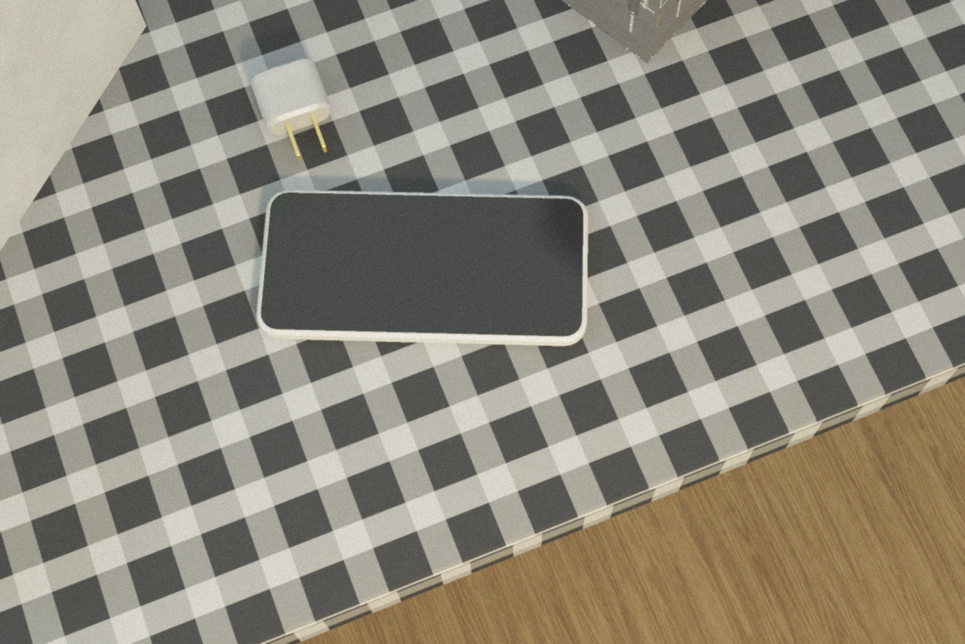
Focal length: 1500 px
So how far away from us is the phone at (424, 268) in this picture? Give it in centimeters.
68.4 cm
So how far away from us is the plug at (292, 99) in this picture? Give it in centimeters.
70.7 cm
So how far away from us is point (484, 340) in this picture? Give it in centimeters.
67.4 cm
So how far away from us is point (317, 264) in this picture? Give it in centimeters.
68.6 cm
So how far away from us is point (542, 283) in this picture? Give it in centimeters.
68.0 cm
